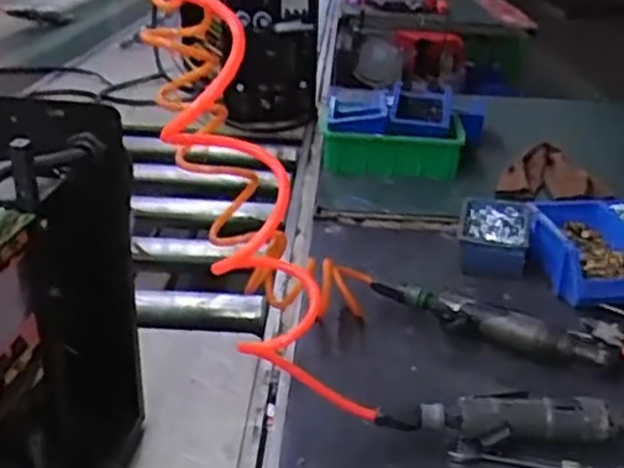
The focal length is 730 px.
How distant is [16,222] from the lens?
1.657 ft

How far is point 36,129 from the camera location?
0.57 metres

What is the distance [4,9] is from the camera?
2.45m

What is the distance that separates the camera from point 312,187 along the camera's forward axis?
4.169 feet

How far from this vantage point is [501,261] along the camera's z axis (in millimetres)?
934

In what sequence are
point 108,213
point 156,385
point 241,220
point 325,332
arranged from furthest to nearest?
point 241,220 > point 325,332 > point 156,385 > point 108,213

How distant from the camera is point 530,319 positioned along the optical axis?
0.80 m

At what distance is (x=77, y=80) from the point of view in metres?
1.73

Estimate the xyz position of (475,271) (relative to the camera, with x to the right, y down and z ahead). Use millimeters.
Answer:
(217, 49, 955)

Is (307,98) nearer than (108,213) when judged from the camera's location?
No

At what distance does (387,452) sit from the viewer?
660mm

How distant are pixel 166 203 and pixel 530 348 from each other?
64.4 cm

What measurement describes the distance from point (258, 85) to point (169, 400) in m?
0.91

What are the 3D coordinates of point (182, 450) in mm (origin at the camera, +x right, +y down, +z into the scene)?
(-115, 193, 663)

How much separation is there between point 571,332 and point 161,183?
2.345ft

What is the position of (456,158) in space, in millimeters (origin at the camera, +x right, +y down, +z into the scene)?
(248, -129, 1234)

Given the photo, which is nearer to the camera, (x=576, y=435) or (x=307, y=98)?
(x=576, y=435)

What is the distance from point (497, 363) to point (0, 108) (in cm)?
54.4

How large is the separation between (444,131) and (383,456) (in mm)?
692

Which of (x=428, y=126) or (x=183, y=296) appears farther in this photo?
(x=428, y=126)

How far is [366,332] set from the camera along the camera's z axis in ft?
2.75

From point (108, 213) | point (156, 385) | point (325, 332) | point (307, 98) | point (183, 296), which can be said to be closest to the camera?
point (108, 213)

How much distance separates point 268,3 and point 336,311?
85.2cm
